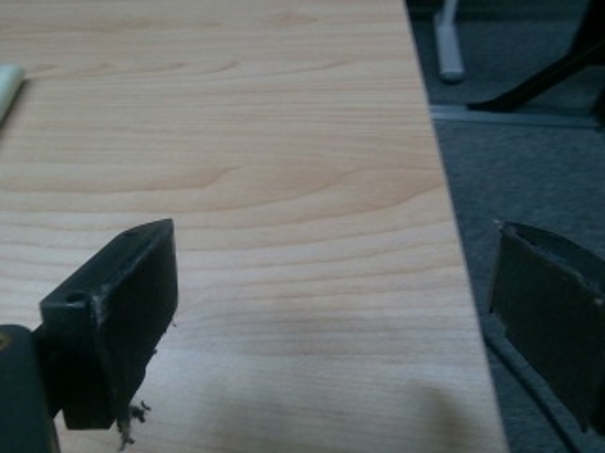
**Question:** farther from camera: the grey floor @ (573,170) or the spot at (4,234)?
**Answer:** The grey floor @ (573,170)

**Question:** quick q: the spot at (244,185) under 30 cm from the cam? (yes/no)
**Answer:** Yes

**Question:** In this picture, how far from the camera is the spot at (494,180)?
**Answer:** 105.5 cm

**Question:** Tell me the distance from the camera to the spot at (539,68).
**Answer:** 129.8 cm

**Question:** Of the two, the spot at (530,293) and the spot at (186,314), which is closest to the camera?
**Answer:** The spot at (530,293)

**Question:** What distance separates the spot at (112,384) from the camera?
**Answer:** 6.7 cm

